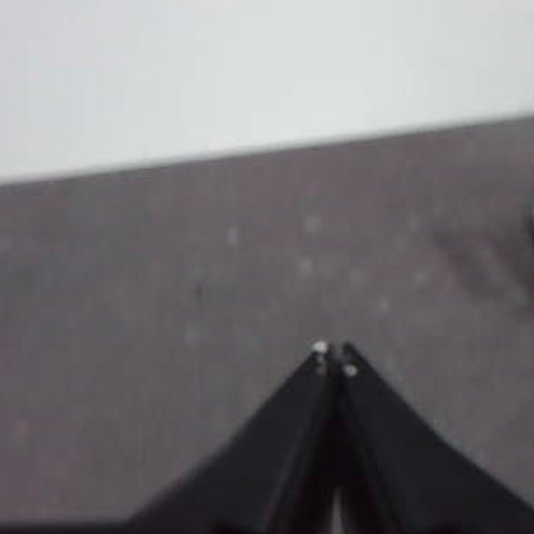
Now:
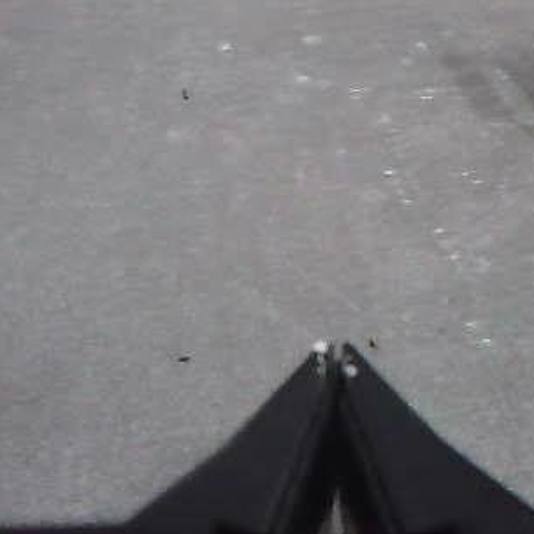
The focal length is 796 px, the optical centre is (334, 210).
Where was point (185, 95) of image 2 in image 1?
[199, 291]
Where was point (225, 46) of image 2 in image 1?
[234, 236]
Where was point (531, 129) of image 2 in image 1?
[519, 308]
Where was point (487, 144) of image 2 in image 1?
[479, 327]
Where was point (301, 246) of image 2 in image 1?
hidden
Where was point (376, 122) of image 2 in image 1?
[376, 308]
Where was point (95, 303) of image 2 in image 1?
hidden
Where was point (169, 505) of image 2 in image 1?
on the gripper
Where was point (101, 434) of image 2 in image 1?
out of view
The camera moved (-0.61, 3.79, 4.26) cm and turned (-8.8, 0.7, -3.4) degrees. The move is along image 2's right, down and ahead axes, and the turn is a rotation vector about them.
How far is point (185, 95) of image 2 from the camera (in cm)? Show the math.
Same point in image 1: (199, 291)
Lens distortion: small
With the camera's turn undone = (199, 291) rotated by (8.8, -0.7, 3.4) degrees = (188, 160)
Shift in y = 160 - 95 = 65 px
Pixels from centre = 160 - 210 = -50 px
Depth = (focal length * move down - pixels from centre * move ahead) / shift = (796 * 3.79 - (-50) * 4.26) / 65 = (3016.84 - (-213)) / 65 = 3229.84 / 65 = 49.7 cm
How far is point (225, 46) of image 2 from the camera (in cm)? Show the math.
Same point in image 1: (234, 236)
Lens distortion: small
With the camera's turn undone = (234, 236) rotated by (8.8, -0.7, 3.4) degrees = (226, 107)
Shift in y = 107 - 46 = 61 px
Pixels from centre = 107 - 210 = -103 px
Depth = (focal length * move down - pixels from centre * move ahead) / shift = (796 * 3.79 - (-103) * 4.26) / 61 = (3016.84 - (-438.78)) / 61 = 3455.62 / 61 = 56.6 cm
